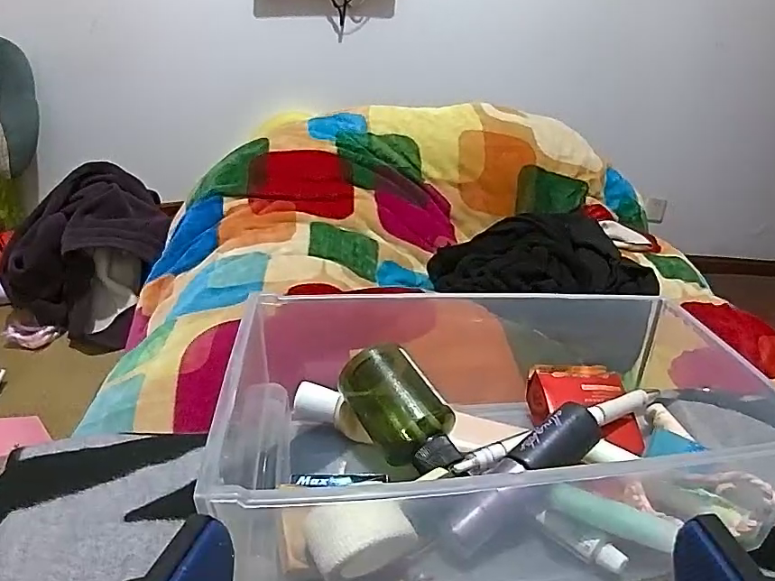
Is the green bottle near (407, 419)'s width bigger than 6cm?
No

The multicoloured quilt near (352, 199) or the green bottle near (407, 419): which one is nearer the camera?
The green bottle

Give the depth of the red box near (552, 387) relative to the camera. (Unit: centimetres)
31.6cm

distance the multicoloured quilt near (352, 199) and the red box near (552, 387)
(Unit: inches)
22.3in

